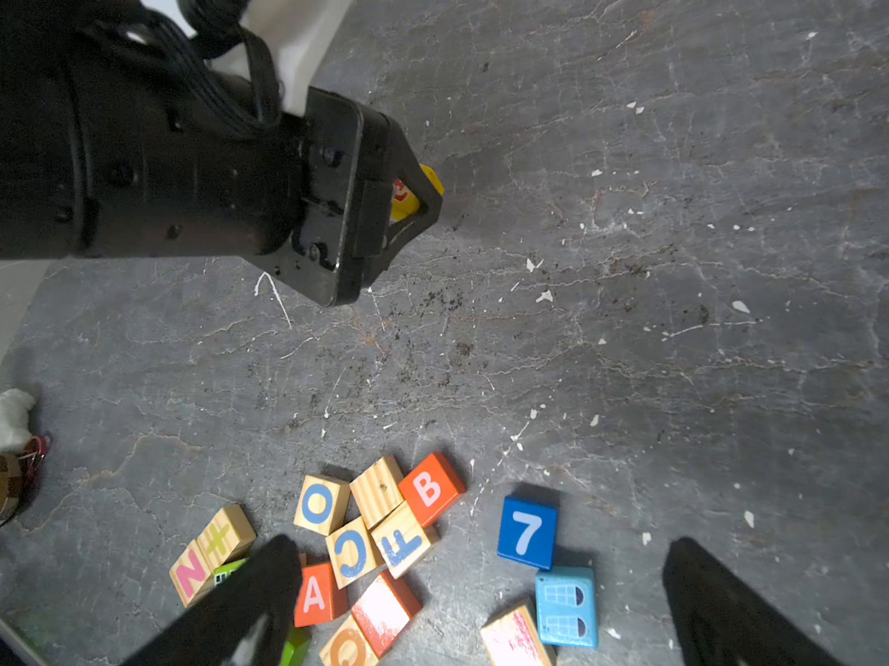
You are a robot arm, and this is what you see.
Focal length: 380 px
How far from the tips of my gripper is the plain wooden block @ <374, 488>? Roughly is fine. 0.17 m
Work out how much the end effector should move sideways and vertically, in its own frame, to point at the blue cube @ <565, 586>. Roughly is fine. right: 0.04 m, down: 0.10 m
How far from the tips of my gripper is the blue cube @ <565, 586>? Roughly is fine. 0.12 m
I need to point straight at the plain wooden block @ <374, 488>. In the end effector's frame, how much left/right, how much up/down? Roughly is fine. left: 0.07 m, down: 0.10 m
